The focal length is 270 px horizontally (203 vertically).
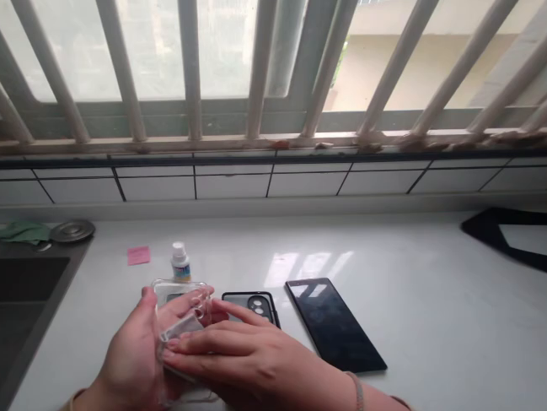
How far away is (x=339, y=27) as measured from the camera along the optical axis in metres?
0.402

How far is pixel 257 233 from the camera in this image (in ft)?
2.021

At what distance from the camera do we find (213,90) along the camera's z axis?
3.722 ft

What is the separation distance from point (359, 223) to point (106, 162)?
0.544 meters

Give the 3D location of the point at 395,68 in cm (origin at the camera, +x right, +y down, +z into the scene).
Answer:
(16.9, -26.8, 46.5)

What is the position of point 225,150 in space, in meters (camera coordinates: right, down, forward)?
(-0.089, -0.134, 0.485)

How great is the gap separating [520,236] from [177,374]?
2.121 ft

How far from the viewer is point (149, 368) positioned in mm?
212

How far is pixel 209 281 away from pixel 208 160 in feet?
1.352

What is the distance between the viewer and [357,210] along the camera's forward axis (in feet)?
2.147

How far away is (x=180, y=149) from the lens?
18.29 inches

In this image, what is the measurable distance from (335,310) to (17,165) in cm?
62.5

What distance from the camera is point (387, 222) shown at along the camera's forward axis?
0.661 meters

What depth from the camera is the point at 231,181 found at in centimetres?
54.0

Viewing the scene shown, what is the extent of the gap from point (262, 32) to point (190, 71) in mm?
112

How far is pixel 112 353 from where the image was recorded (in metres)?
0.211

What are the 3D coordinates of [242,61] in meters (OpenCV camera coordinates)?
(-0.125, -0.738, 1.060)

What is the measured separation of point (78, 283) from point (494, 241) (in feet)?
3.467
